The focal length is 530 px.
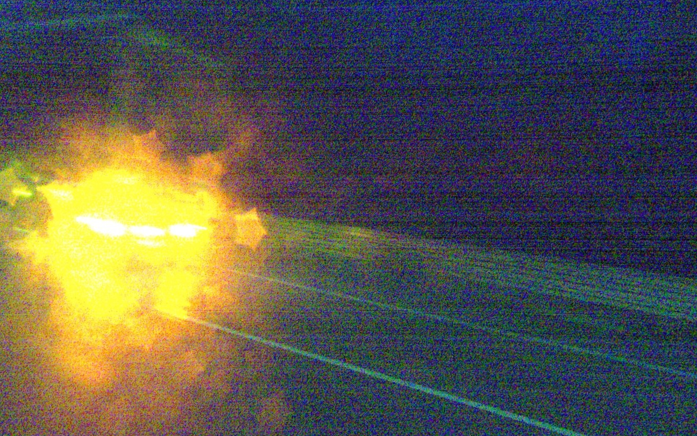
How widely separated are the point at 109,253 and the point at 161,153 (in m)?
2.78

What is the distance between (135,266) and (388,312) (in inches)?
157

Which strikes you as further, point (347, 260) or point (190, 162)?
point (347, 260)

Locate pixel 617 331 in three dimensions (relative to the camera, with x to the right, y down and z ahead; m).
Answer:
(5.10, 2.08, 10.89)

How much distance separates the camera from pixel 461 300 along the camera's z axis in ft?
39.5

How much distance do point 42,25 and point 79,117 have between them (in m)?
1.90

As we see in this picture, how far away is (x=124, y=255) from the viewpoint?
8142mm

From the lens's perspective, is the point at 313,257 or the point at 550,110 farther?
the point at 550,110

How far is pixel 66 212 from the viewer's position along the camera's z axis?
8806 millimetres

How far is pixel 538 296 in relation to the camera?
452 inches

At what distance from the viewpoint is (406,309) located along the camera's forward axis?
900 cm

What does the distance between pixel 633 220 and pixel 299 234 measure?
11.0 m

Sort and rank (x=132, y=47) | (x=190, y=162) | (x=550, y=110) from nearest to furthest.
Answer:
(x=132, y=47)
(x=190, y=162)
(x=550, y=110)

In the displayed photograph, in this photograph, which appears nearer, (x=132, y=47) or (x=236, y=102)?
(x=132, y=47)

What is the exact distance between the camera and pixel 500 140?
23277 mm

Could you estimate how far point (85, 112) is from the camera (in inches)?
324

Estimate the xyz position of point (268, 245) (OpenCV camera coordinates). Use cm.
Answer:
(-253, 81, 1641)

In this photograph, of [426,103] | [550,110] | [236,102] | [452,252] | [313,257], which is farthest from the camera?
[426,103]

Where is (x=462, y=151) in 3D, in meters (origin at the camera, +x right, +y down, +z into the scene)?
(5.16, -2.96, 25.14)

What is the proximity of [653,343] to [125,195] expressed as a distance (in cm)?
979

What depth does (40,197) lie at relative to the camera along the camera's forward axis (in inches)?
339

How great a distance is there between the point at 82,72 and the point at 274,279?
4909 mm

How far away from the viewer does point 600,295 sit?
1099 centimetres
